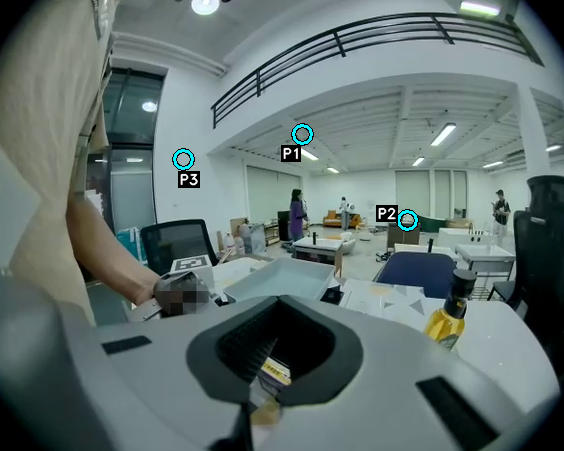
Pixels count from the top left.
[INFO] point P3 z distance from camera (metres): 2.56
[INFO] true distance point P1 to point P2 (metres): 3.15
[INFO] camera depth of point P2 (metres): 2.90
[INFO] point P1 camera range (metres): 2.60
